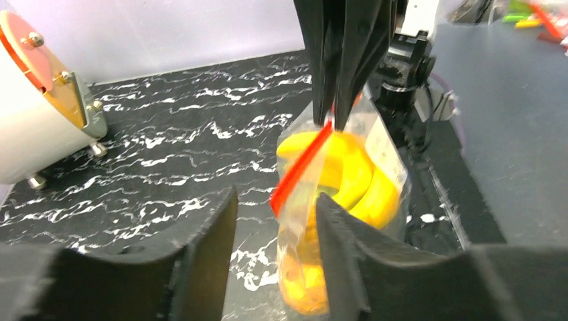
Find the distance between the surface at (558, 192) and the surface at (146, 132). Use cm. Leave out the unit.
71.1

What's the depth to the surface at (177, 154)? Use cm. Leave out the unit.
55.8

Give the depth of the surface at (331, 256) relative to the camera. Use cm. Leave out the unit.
10.3

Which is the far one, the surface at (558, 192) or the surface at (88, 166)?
surface at (88, 166)

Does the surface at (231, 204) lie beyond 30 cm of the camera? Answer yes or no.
No

